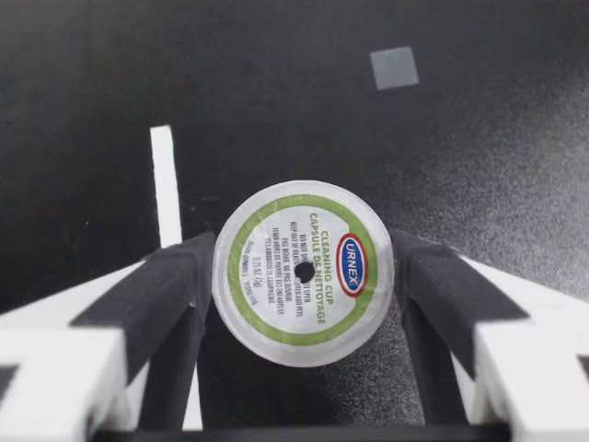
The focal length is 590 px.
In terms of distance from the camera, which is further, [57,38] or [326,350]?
[57,38]

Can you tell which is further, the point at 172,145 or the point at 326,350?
the point at 172,145

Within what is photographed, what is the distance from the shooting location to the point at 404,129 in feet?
0.799

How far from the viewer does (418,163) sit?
240 mm

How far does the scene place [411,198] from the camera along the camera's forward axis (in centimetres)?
23.6

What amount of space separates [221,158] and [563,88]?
146 millimetres

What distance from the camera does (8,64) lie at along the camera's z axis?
256 millimetres

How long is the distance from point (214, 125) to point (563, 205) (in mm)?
145

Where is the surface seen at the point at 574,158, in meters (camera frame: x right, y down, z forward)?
(0.106, -0.024, 0.238)

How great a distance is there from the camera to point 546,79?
247 millimetres

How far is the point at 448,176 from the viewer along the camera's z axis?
0.238m

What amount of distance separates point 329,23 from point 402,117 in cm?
5.4

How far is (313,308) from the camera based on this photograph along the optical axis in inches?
5.01

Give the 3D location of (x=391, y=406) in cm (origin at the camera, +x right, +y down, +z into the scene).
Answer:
(2.9, 7.0, 21.7)

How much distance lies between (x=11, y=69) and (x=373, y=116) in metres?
0.159

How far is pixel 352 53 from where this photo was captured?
0.828 feet

